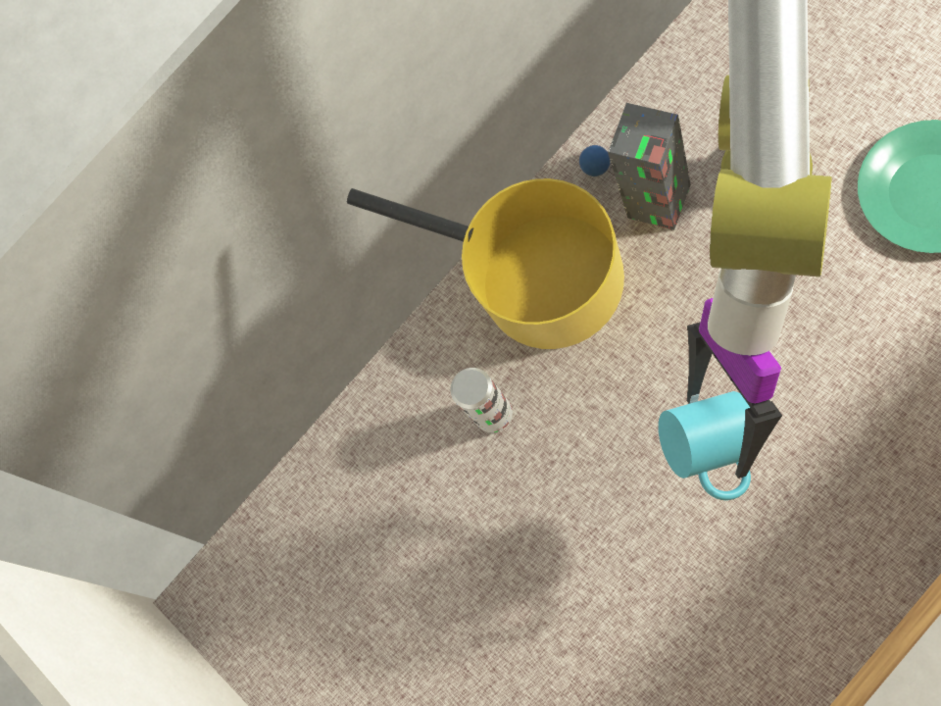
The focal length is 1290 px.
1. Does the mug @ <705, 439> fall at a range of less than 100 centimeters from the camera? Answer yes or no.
No
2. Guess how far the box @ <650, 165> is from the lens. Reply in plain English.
The box @ <650, 165> has a depth from the camera of 156 centimeters.
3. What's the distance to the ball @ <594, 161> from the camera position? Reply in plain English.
From where the picture was taken, the ball @ <594, 161> is about 175 centimeters away.
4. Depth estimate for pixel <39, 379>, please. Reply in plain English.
From the lens, pixel <39, 379> is about 176 centimeters away.
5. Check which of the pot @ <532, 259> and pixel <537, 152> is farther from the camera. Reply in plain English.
In this photo, of the pot @ <532, 259> and pixel <537, 152>, the more distant one is pixel <537, 152>.
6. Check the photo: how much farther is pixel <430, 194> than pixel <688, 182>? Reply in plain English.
The camera's distance to pixel <430, 194> is greater than its distance to pixel <688, 182> by 53 centimeters.
